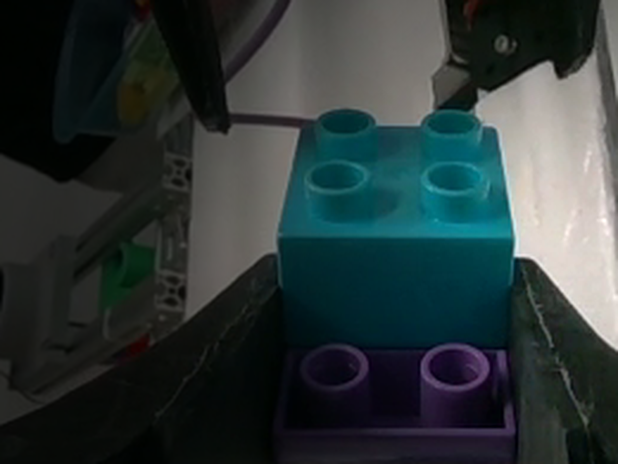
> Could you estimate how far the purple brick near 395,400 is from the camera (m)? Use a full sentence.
Measured from the camera, the purple brick near 395,400 is 0.127 metres away.
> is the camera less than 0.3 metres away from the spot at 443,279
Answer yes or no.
Yes.
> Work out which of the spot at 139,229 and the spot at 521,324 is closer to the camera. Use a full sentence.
From the camera's viewpoint, the closer of the spot at 139,229 and the spot at 521,324 is the spot at 521,324.
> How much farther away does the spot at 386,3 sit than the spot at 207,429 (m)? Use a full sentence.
From the viewpoint, the spot at 386,3 is farther than the spot at 207,429 by approximately 0.585 metres.
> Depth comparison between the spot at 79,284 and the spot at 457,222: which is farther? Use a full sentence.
In terms of distance to the camera, between the spot at 79,284 and the spot at 457,222 the larger belongs to the spot at 79,284.
